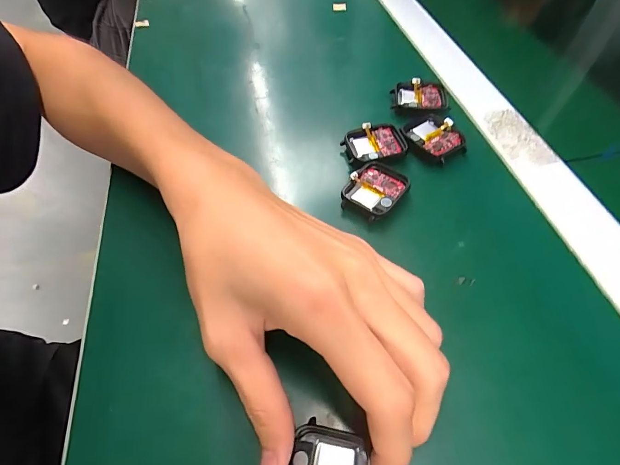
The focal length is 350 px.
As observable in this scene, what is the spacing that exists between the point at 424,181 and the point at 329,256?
0.139 meters

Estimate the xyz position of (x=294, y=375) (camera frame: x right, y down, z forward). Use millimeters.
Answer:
(-9, 79, 192)

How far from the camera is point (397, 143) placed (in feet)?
0.883

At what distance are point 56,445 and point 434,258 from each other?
0.358m

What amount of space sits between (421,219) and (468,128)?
102 millimetres

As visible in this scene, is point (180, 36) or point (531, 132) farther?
point (180, 36)

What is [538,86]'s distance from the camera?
74.6 cm

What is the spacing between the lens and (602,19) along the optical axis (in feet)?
1.972

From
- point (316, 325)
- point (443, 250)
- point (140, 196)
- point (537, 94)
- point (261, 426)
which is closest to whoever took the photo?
point (316, 325)

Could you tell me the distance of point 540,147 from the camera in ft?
0.891

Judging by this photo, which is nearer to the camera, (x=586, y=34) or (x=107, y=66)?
(x=107, y=66)

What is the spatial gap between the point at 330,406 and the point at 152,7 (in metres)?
0.552

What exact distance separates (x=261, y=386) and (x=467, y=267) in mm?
142

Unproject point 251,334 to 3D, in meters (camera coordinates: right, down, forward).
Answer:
(-0.026, 0.046, 0.155)

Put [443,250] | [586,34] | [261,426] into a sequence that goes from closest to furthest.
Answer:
[261,426]
[443,250]
[586,34]

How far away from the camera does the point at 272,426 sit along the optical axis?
14.9 cm

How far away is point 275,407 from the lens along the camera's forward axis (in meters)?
0.152

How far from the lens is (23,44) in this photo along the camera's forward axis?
26.5 centimetres

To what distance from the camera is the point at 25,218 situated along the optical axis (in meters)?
1.273

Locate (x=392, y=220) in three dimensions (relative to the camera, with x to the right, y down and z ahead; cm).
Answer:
(5.5, -0.8, 23.0)

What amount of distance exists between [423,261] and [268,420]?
12.8 cm

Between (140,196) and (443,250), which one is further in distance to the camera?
(140,196)

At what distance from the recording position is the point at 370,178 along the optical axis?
250 millimetres
